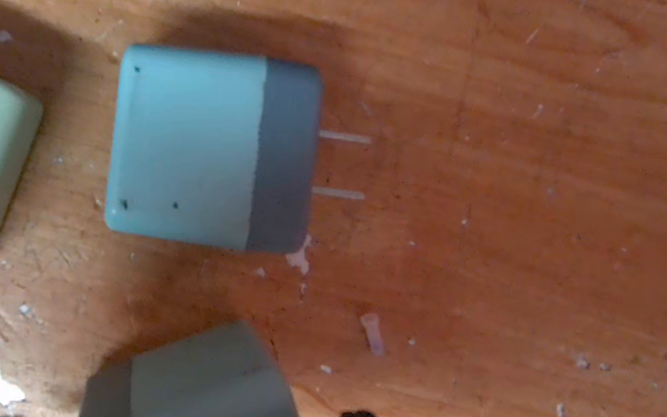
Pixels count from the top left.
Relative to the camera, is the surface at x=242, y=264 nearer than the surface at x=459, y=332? yes
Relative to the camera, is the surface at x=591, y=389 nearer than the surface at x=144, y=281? no
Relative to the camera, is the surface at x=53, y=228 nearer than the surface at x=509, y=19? yes
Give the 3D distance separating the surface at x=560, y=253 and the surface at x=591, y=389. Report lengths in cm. 3.8 cm
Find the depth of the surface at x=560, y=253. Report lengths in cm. 17.1 cm
